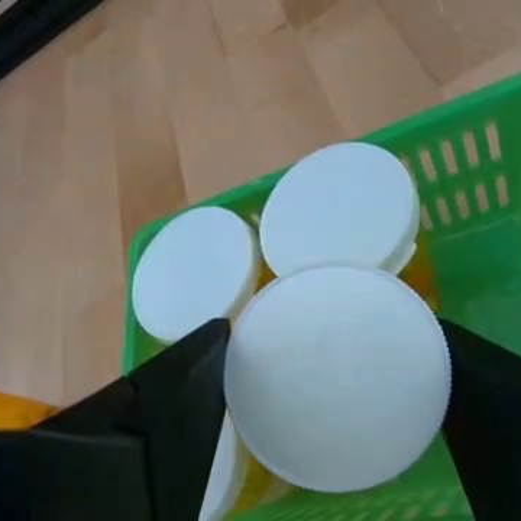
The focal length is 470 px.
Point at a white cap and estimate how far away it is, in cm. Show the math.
Location: (336, 381)
Edge pixels: (225, 379), (449, 379)
Size in pixels = 449 - 225 = 224 px
True size: about 4.1 cm
Depth = focal length * true size / size in pixels = 470 * 4.1 / 224 = 8.6 cm
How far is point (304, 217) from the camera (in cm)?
12.9
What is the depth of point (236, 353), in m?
0.090
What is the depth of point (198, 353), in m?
0.086
